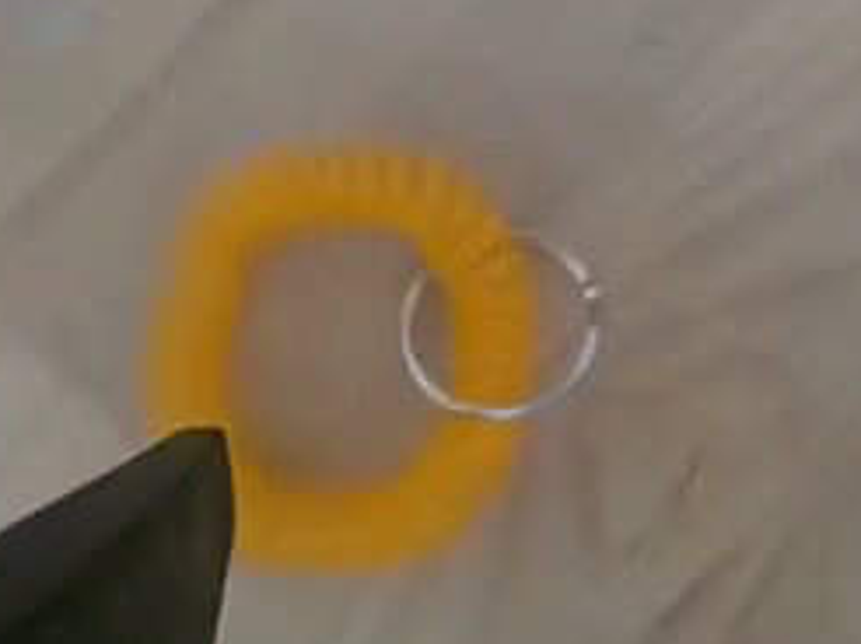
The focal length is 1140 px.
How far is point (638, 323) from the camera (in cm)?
14.7
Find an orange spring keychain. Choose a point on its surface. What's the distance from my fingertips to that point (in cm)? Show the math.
Where the fingertips would meet: at (569, 466), depth ≈ 11.0 cm
Orange spring keychain: at (295, 197), depth ≈ 14.1 cm
Forward = object depth − fingertip depth = 14.1 − 11.0 = 3.1 cm
Right of the fingertips ≈ -3.1 cm
Down from the fingertips ≈ -2.8 cm
Total distance = √(forward² + right² + down²) = √(3.1² + (-3.1)² + (-2.8)²) = 5.2 cm
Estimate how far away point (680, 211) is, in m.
0.146
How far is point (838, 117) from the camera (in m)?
0.144
